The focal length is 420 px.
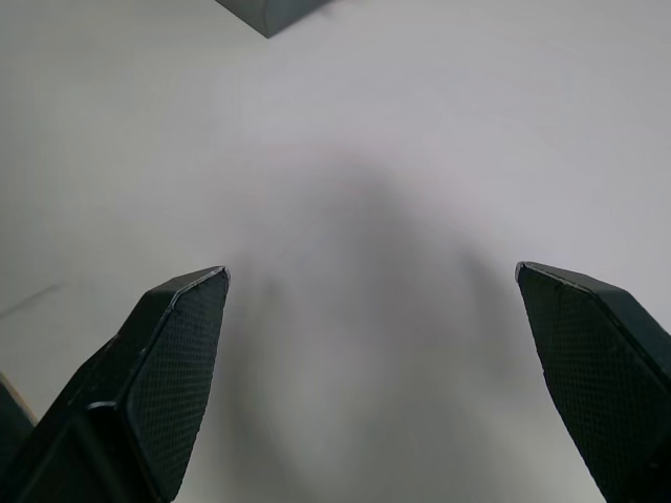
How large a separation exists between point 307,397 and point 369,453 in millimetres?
22

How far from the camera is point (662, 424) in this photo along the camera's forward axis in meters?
0.06

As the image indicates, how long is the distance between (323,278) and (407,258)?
30 mm

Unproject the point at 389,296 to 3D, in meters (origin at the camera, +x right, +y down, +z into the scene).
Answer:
(0.019, 0.015, 0.134)

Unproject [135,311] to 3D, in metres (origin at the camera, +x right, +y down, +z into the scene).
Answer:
(-0.033, 0.010, 0.068)

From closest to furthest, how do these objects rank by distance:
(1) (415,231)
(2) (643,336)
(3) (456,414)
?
(2) (643,336), (3) (456,414), (1) (415,231)

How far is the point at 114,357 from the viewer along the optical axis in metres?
0.06

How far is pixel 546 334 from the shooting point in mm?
86

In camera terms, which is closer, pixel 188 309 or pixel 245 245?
pixel 188 309

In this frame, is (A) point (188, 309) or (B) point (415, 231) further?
(B) point (415, 231)

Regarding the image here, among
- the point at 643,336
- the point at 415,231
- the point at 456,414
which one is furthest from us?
the point at 415,231

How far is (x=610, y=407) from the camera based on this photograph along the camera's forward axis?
0.07 meters

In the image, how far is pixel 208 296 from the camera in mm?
86

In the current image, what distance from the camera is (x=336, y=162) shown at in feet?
0.52

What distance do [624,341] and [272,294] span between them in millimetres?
93

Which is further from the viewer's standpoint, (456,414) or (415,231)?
(415,231)

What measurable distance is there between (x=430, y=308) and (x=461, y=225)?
0.04 m

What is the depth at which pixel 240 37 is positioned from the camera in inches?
7.34

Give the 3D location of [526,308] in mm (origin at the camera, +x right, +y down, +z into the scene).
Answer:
(46, 14, 96)

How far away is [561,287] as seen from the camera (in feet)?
0.27

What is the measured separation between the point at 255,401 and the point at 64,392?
0.199ft

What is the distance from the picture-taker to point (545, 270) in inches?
3.51
